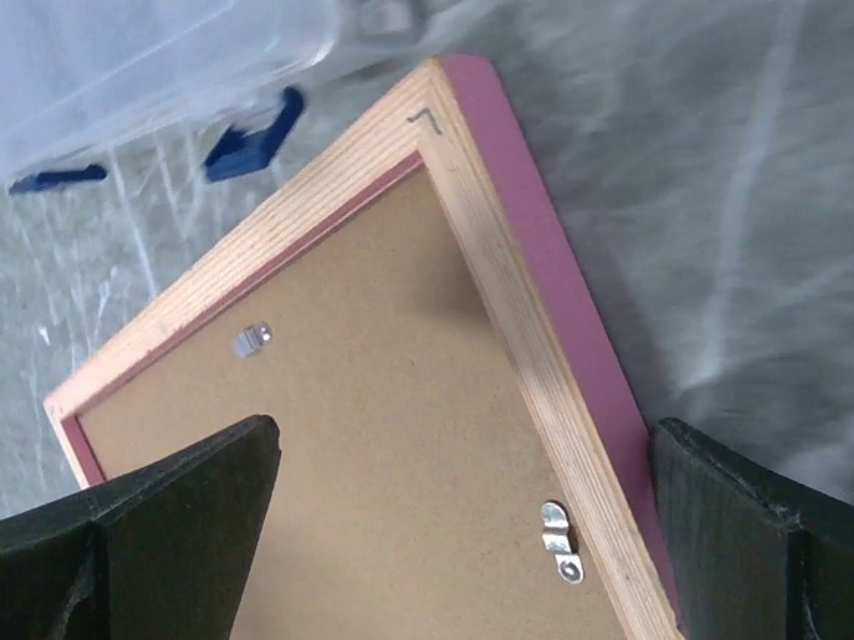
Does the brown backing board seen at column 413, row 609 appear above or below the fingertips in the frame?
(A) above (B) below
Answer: (B)
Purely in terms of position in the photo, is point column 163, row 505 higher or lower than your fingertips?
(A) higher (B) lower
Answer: (B)
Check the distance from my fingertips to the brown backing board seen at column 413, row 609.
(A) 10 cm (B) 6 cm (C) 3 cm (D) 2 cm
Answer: (A)
